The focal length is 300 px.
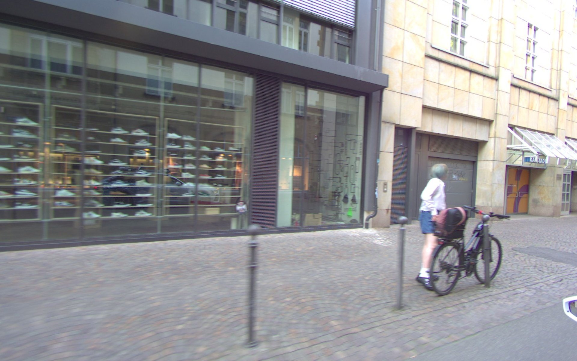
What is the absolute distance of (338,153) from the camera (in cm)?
972

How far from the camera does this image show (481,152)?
40.0 ft

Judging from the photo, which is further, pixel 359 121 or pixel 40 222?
pixel 359 121

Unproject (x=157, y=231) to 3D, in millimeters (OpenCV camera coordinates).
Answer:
(-2796, 972, 6181)

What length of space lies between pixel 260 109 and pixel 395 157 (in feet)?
16.5

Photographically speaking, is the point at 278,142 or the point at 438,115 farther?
the point at 438,115

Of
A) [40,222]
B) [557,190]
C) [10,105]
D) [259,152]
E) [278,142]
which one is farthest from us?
[557,190]

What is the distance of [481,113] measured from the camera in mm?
11542

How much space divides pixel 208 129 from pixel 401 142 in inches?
326

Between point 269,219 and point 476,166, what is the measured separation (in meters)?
9.83

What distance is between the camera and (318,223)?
26.2 feet

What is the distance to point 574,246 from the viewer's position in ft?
24.4

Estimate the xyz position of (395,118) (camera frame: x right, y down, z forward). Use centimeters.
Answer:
(325, -190, 916)

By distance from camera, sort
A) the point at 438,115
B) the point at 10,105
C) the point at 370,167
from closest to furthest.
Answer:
the point at 370,167, the point at 438,115, the point at 10,105

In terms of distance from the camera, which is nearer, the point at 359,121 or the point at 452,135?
the point at 359,121

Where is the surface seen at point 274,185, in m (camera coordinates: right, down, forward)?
(-0.41, 0.06, 7.36)

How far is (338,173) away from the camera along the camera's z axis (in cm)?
971

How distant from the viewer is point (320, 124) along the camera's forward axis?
10692 mm

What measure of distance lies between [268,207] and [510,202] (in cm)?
1364

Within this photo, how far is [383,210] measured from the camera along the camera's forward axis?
905 centimetres

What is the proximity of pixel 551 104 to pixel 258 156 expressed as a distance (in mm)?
15289

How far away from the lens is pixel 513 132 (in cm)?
1306

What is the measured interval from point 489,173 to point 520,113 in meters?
3.37
